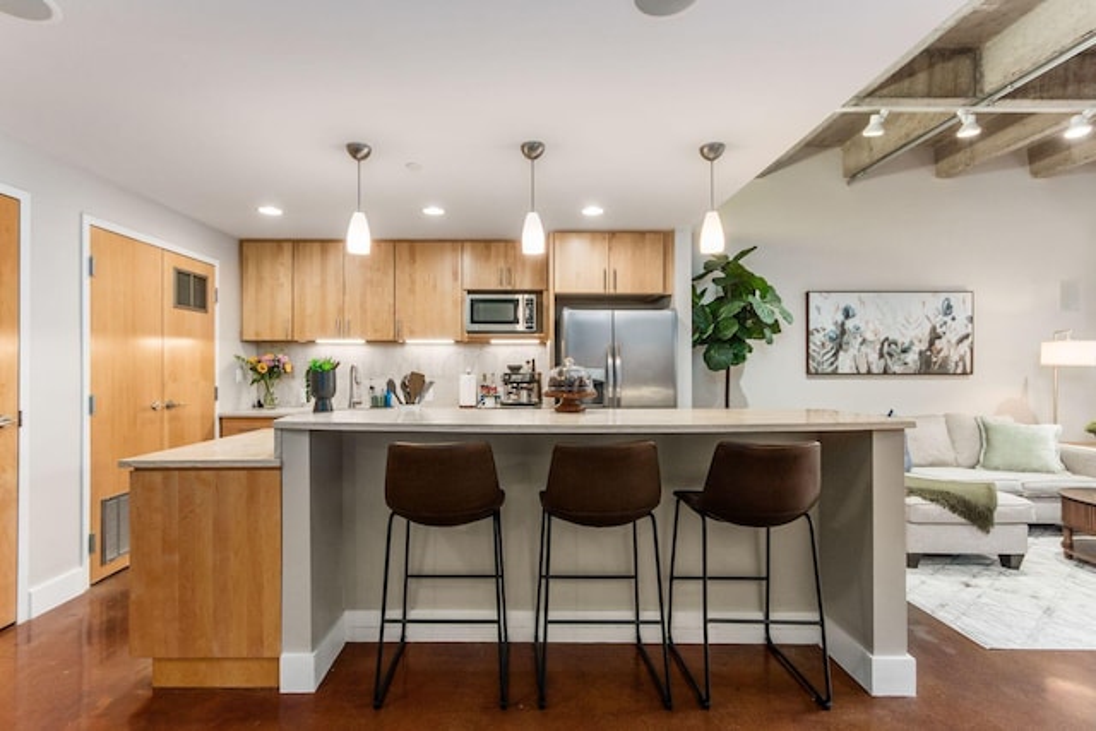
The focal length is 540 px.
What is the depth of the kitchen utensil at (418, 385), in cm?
286.1
